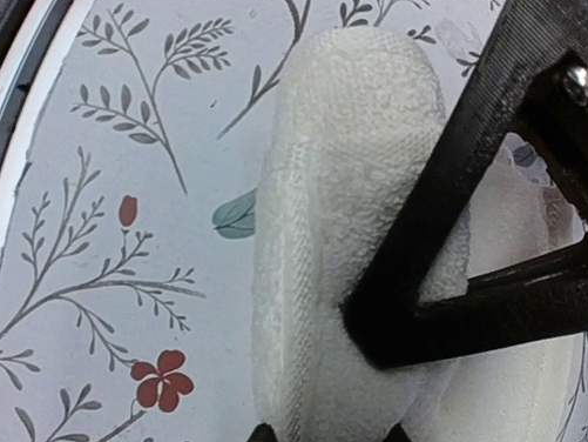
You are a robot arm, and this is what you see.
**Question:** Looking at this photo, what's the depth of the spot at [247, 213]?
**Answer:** 11.4 cm

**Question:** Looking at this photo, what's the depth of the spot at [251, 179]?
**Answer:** 11.5 cm

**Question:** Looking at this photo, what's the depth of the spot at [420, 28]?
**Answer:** 13.5 cm

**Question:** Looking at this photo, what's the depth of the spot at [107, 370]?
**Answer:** 10.1 cm

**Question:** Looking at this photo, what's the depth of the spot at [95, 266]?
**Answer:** 10.3 cm

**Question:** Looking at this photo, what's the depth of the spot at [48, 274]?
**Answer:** 10.0 cm

